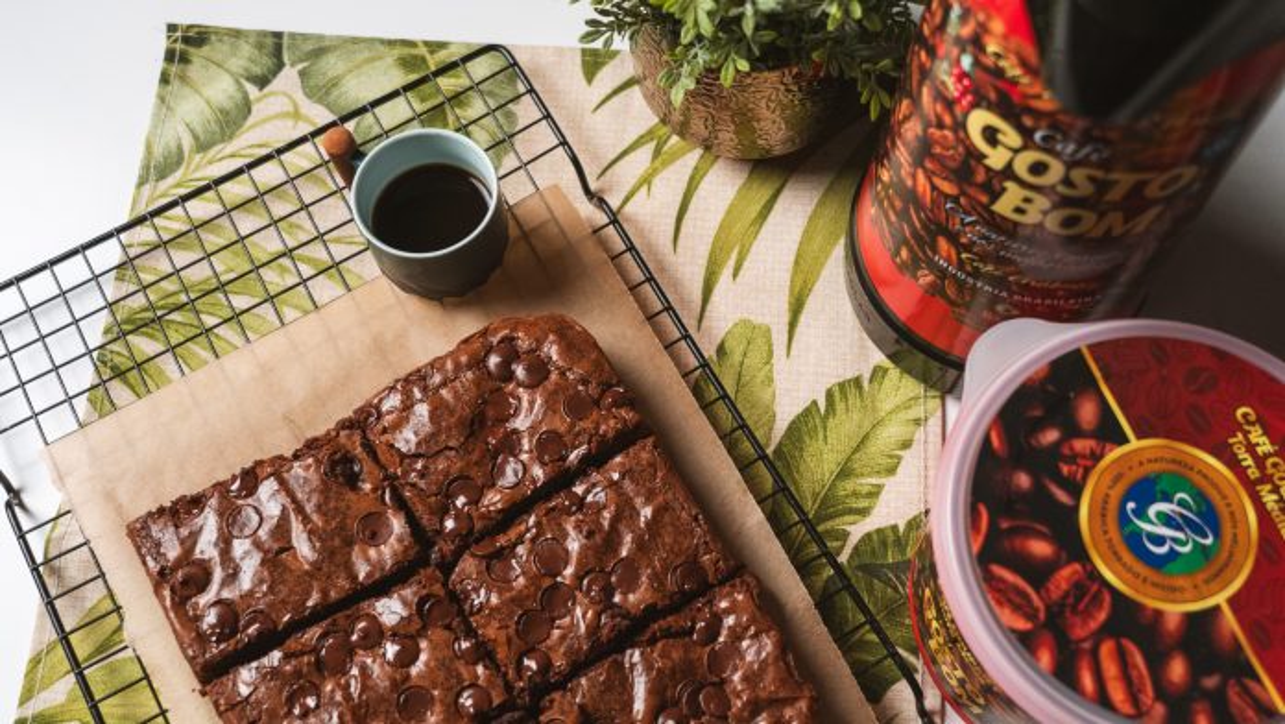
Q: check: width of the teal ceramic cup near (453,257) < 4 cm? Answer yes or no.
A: No
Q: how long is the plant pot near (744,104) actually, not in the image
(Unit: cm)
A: 7.2 cm
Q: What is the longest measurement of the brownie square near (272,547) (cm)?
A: 8.2 cm
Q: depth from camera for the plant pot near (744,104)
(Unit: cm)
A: 53.3 cm
